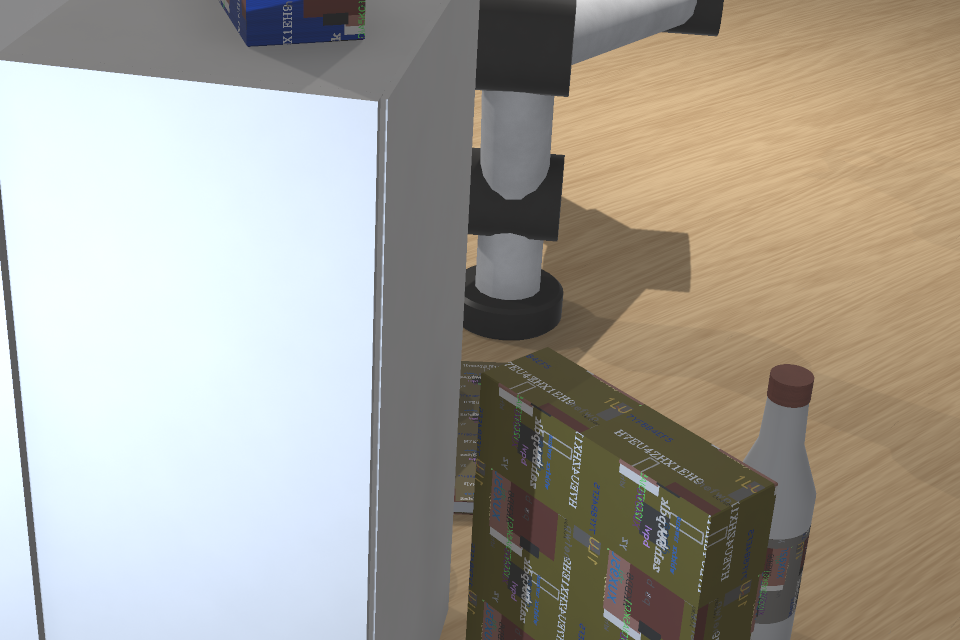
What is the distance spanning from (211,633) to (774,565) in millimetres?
424

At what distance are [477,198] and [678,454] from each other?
25.32 inches

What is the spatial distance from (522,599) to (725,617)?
6.18 inches

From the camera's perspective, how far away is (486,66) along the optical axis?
140.5cm

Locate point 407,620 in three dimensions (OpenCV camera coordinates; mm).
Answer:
(-46, 191, 1027)

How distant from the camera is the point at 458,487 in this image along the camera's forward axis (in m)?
1.350

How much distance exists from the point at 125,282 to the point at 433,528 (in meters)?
0.347

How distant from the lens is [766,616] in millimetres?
1167

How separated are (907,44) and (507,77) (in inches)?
49.76

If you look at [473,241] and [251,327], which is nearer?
[251,327]

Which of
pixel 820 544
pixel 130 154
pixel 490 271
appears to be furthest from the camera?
pixel 490 271

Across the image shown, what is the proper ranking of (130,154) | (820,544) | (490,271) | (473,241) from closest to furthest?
(130,154)
(820,544)
(490,271)
(473,241)

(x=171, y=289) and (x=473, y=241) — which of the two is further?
(x=473, y=241)

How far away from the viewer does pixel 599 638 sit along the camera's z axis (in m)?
0.999

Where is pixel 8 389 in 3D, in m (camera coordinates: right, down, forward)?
(-0.249, 0.037, 0.855)

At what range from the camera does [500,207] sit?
1546 mm

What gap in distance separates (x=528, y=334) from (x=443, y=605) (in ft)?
1.489

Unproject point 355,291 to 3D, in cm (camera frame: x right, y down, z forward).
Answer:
(-6.2, -1.4, 80.2)

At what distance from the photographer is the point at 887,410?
4.989 feet

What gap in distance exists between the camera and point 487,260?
5.225ft

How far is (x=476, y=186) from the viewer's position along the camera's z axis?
154.4 centimetres

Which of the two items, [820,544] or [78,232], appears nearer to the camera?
[78,232]

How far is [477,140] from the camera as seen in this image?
2056 millimetres
